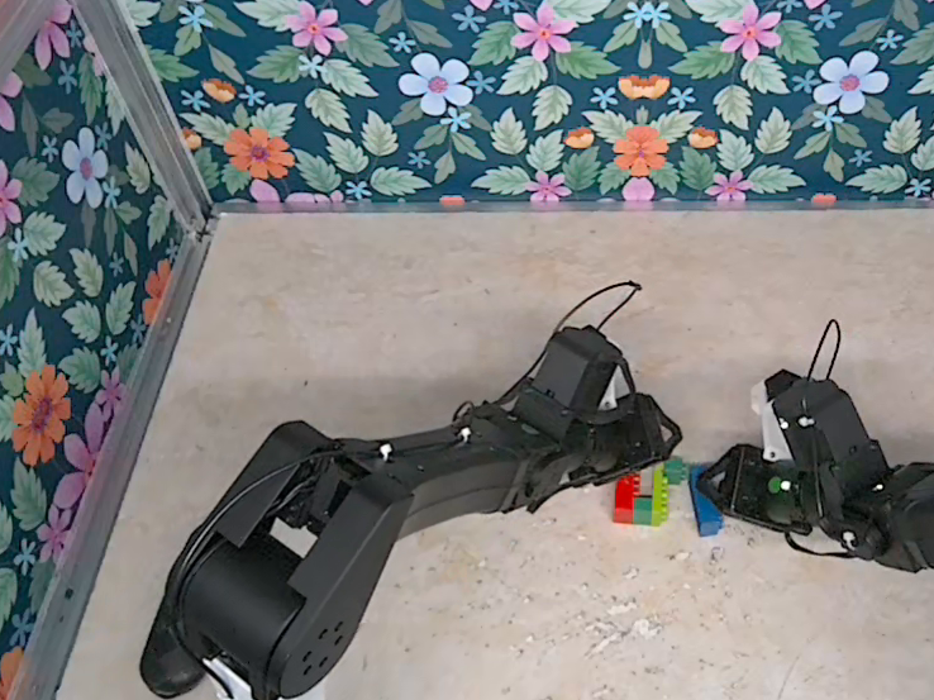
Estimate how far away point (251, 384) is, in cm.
105.8
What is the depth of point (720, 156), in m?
1.203
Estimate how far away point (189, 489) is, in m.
0.970
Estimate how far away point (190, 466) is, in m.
0.991
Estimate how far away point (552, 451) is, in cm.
72.8
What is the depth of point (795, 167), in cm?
121.8
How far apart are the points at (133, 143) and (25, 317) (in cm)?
28.3
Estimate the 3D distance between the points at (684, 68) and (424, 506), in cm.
68.9
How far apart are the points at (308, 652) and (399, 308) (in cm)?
65.4
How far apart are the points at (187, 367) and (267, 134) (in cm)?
30.8
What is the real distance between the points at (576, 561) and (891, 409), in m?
0.392
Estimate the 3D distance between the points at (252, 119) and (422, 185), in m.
0.225
